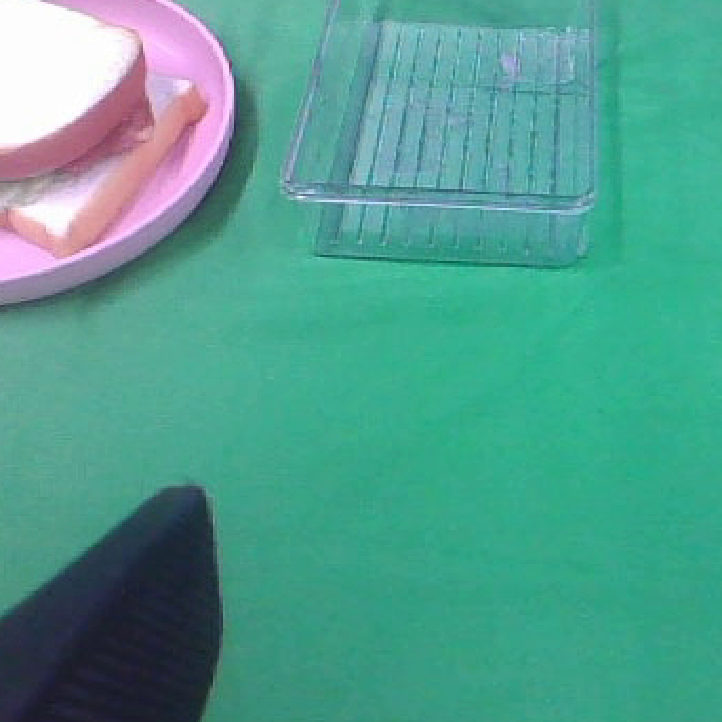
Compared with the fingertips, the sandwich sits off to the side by 8.1 in to the left.
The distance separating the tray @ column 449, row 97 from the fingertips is 17.2 in.
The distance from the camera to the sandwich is 18.2 in.
